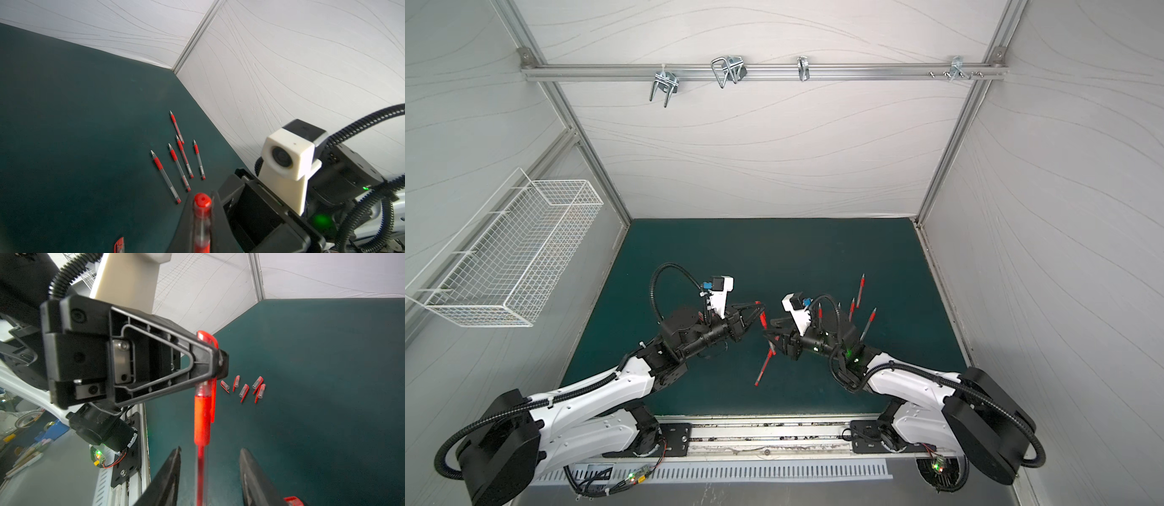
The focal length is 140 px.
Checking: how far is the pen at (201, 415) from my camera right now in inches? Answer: approximately 3 inches
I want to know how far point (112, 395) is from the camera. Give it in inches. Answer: approximately 4 inches
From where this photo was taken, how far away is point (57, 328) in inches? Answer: approximately 3 inches
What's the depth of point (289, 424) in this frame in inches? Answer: approximately 10 inches
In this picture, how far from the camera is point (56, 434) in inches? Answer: approximately 22 inches
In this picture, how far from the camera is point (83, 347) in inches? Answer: approximately 4 inches
